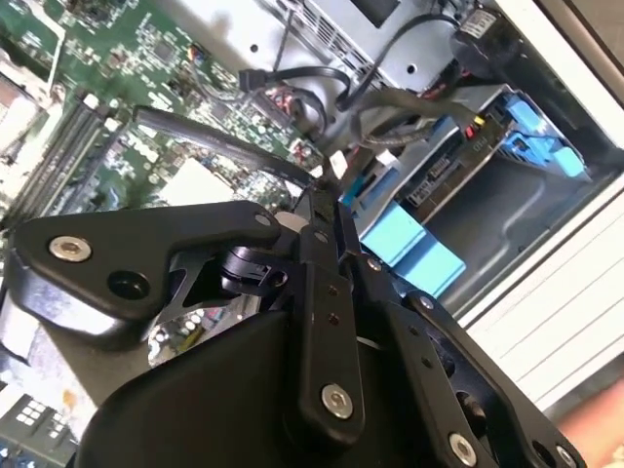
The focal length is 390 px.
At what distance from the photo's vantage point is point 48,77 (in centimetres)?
28.8

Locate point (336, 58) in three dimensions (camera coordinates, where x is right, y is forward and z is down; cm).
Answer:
(2.0, 29.8, -13.6)

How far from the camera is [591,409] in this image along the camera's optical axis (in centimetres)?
64.2

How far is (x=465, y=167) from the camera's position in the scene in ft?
0.613

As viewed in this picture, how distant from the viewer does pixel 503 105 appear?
179mm

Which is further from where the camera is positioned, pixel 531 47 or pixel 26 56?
pixel 26 56

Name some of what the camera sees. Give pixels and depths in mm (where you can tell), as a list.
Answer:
- disk (439,180): 193 mm
- flat black wire (214,136)

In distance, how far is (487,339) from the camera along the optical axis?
15.74 inches

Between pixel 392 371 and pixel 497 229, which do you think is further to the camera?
pixel 497 229

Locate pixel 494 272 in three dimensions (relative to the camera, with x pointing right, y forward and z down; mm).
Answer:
(99, 207, 21)

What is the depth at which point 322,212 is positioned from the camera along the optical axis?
0.141 metres

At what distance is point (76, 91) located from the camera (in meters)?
0.292

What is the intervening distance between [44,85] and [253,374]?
0.314 meters

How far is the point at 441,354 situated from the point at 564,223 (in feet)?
0.416

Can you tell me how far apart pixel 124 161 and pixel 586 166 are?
31.4cm

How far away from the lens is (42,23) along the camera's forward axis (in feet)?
0.913

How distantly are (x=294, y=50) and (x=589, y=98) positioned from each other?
0.682ft

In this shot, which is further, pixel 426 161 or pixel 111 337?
pixel 426 161
